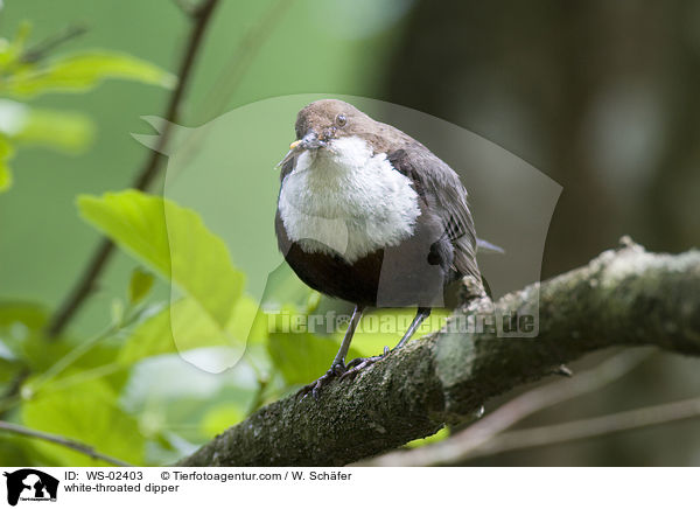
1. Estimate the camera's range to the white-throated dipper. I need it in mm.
474 mm
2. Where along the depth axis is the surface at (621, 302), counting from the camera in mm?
330 mm
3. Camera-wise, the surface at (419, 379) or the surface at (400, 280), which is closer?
the surface at (419, 379)
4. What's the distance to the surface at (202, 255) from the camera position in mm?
490 mm
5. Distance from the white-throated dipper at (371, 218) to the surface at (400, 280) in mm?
31 mm
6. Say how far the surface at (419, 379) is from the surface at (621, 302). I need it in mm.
94 mm
